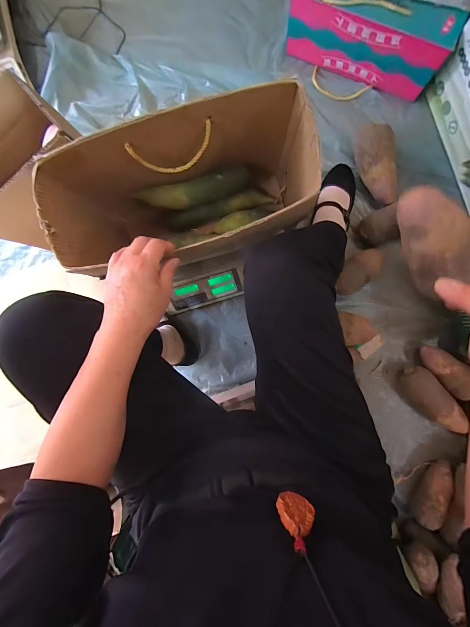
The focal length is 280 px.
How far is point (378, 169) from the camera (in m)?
0.607
